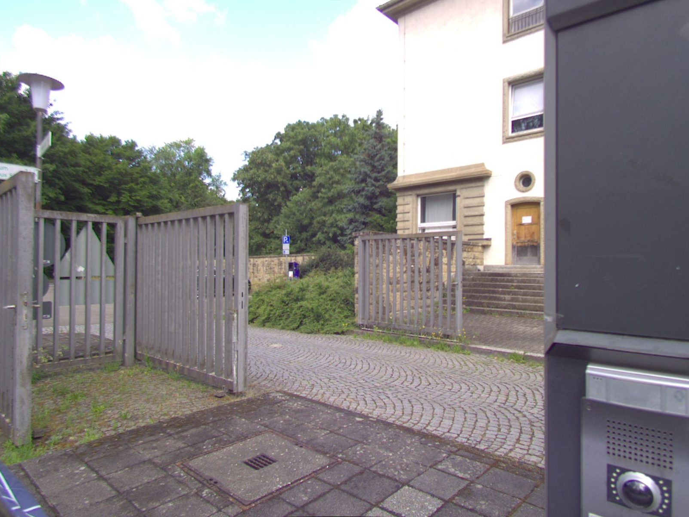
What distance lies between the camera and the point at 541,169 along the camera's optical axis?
567 inches

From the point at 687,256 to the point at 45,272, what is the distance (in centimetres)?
5254

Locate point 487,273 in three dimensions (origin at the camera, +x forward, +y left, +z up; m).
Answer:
(13.67, -4.52, -0.47)

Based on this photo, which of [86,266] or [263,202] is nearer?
[86,266]

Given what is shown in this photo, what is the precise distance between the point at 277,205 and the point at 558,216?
38.0m

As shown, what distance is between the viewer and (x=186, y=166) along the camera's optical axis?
231ft

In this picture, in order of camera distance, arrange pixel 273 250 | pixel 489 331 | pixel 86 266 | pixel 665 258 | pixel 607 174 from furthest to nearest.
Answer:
pixel 273 250 → pixel 607 174 → pixel 665 258 → pixel 489 331 → pixel 86 266

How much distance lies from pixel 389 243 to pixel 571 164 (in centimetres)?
772

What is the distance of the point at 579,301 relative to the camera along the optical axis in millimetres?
10854

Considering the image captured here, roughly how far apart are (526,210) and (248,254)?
1253cm

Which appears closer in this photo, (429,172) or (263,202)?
(429,172)

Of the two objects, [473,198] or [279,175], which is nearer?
[473,198]

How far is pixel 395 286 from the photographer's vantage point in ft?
37.5

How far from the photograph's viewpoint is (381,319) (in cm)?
998

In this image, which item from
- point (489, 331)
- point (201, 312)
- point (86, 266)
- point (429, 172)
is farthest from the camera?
point (429, 172)

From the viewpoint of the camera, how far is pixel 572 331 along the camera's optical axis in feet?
30.5

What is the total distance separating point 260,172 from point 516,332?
43.1 metres

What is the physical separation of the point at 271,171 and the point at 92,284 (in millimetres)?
43446

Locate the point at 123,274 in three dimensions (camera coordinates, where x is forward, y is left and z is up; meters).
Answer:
(6.36, 3.29, -0.23)

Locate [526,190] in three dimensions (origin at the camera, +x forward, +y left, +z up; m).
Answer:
(14.67, -6.17, 2.26)

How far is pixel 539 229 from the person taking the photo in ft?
47.9

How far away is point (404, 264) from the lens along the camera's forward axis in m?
9.72

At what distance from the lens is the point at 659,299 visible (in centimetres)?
1007
